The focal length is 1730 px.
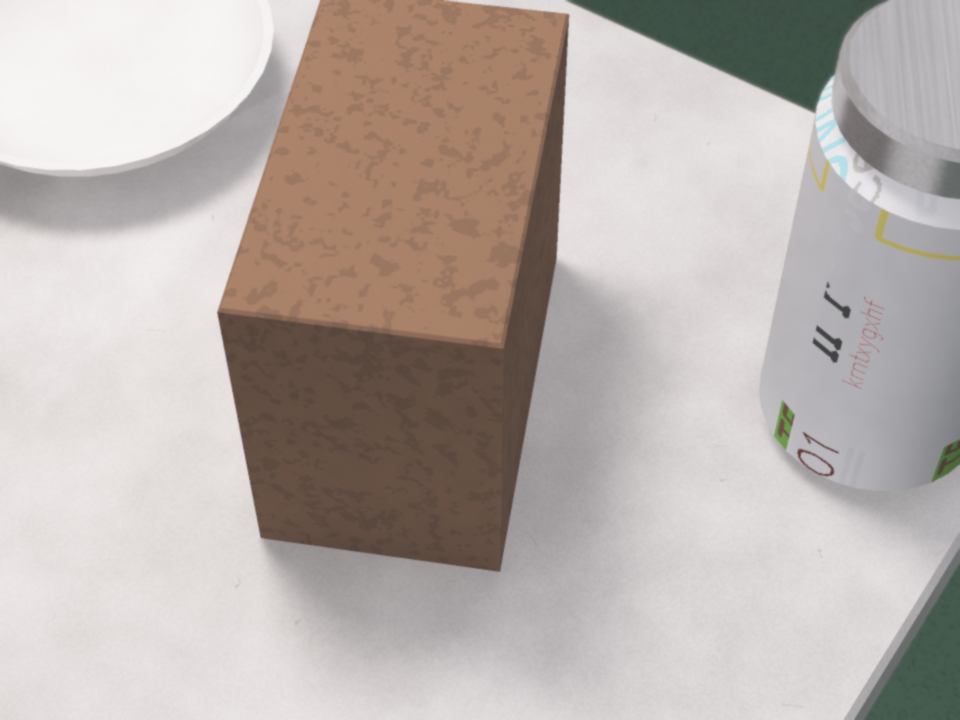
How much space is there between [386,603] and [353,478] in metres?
0.040

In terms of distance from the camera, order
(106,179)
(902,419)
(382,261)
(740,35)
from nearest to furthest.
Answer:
1. (382,261)
2. (902,419)
3. (106,179)
4. (740,35)

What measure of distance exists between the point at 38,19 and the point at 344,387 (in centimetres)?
24.4

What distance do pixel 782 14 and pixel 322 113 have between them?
4.913 ft

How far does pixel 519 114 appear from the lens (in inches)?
16.62

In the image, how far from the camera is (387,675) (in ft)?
1.433

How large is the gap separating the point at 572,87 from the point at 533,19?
0.410 feet

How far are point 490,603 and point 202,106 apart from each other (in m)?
0.200

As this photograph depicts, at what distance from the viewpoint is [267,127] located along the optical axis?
556mm

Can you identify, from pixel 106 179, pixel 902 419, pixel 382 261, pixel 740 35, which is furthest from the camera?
pixel 740 35

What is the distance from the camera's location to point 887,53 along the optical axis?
0.386 m

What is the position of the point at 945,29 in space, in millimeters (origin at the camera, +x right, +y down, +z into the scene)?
(105, -75, 391)

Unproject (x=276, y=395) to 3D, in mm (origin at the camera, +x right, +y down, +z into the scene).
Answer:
(-48, 8, 407)

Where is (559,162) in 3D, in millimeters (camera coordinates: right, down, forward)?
(22, -55, 479)

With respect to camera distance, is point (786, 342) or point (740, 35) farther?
point (740, 35)

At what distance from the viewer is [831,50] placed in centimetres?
180.8

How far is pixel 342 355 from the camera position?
0.390 meters

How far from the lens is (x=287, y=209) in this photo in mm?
403

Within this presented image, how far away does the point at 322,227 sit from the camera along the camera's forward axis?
0.400 m

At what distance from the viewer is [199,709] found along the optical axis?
43.1cm

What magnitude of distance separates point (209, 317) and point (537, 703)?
0.511 ft

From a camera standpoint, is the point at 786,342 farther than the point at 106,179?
No
